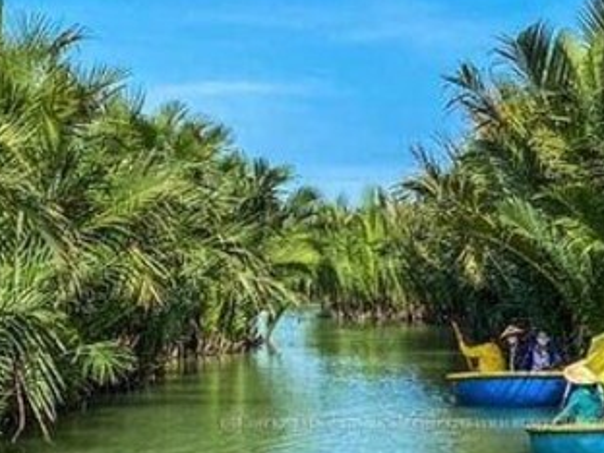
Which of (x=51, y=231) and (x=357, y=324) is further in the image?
(x=357, y=324)

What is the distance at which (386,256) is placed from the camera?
51907mm

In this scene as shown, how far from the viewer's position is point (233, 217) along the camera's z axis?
115 ft

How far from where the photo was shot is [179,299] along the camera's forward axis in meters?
26.8

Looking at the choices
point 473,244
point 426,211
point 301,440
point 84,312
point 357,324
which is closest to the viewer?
point 301,440

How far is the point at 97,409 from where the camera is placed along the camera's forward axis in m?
22.4

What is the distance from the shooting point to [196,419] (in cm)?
2078

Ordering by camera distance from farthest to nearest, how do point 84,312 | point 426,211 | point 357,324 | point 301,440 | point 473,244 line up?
1. point 357,324
2. point 426,211
3. point 473,244
4. point 84,312
5. point 301,440

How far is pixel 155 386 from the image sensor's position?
27.1 metres

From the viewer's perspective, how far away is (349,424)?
1953 centimetres

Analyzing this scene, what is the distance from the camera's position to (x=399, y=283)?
2044 inches

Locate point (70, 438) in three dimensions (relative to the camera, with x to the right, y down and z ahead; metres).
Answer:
(-2.92, 2.69, 18.37)

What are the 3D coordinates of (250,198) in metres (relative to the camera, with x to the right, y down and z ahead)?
(-1.32, -0.73, 37.55)

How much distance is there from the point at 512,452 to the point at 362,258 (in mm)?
36843

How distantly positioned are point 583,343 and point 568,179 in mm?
3533

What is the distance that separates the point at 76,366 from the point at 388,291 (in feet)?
110

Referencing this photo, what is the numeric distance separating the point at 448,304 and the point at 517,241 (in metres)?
18.1

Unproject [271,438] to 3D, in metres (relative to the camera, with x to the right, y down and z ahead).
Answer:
(-0.37, 2.67, 18.04)

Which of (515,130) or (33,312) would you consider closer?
(33,312)

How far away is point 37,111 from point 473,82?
34.2ft

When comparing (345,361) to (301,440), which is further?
(345,361)

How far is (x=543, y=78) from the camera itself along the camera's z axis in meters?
23.3

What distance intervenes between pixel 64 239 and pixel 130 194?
4.60 metres
